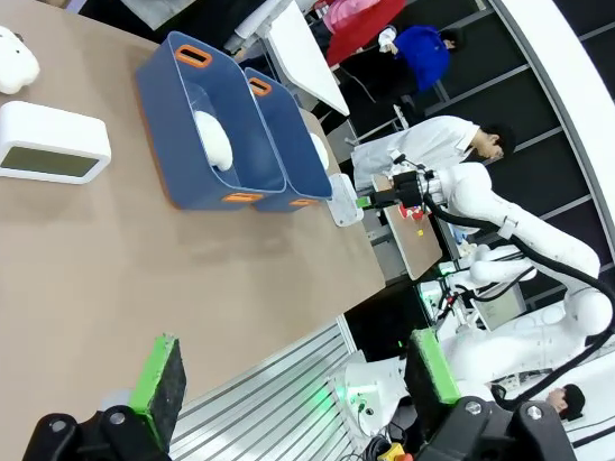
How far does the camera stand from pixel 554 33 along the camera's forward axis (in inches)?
140.88

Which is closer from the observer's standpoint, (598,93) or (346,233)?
(346,233)

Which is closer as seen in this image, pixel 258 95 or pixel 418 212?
pixel 258 95

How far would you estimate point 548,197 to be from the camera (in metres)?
3.992

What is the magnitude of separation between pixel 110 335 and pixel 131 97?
362 mm

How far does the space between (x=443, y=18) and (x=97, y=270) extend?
16.186 ft

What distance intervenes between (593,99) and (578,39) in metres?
0.702

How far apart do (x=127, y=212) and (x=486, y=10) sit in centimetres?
487.3

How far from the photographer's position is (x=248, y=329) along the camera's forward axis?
59.3cm

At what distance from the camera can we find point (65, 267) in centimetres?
37.1

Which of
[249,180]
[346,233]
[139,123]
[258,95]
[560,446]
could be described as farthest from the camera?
[346,233]

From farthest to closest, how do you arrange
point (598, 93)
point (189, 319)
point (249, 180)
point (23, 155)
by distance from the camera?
point (598, 93) → point (249, 180) → point (189, 319) → point (23, 155)

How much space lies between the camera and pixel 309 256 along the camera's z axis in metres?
0.859

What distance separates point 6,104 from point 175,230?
0.290 meters

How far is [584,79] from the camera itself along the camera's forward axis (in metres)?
3.510

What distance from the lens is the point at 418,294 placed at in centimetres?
206.1

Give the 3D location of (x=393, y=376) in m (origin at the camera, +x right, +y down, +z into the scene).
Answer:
(0.223, 0.376, 0.991)

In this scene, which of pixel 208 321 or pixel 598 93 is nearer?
pixel 208 321

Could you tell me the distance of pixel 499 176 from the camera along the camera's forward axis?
4.235 meters

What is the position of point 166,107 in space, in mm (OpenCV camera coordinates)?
(-198, -175, 533)

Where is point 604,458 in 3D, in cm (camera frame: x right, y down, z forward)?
(295.0, 222.5, 276.8)

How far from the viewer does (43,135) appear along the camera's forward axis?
321 mm

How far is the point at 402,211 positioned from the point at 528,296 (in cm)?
298.1
